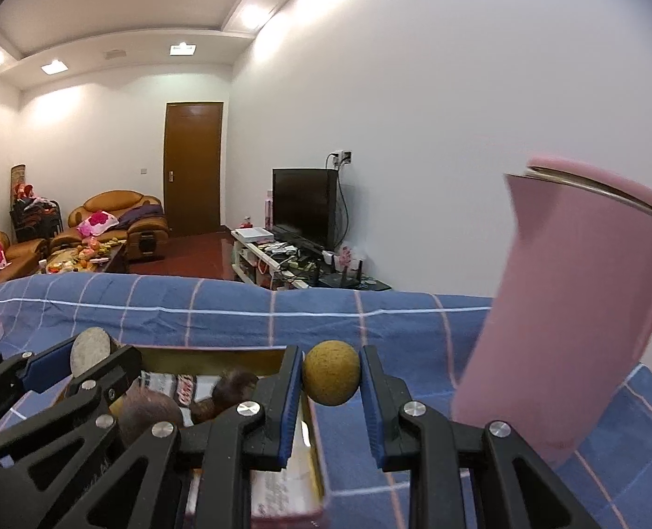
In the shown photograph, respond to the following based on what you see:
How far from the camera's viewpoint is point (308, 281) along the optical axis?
4.469ft

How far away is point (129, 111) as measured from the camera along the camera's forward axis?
2.955 m

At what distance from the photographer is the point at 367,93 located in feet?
4.418

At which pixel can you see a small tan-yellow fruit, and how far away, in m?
[332,372], 0.103 m

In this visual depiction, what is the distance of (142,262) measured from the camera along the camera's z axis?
110.66 inches

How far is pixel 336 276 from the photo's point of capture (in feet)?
4.421

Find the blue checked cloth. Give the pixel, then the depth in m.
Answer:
(418, 332), 0.270 m

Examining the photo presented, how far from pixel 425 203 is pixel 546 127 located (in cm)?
62.0

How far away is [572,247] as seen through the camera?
0.108m

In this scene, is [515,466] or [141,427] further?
[141,427]

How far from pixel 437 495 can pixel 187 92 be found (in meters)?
4.740

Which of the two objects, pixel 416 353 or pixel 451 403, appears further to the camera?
pixel 416 353

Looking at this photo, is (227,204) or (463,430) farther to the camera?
(227,204)

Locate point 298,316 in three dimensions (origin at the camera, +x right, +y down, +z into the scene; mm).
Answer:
(-27, 51, 278)

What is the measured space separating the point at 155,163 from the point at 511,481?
4.478m

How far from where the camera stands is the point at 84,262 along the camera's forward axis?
140.0 cm

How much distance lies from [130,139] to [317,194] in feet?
11.259

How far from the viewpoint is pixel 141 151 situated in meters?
3.257

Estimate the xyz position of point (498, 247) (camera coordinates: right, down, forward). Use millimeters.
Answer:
(613, -68, 889)

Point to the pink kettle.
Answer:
(581, 314)
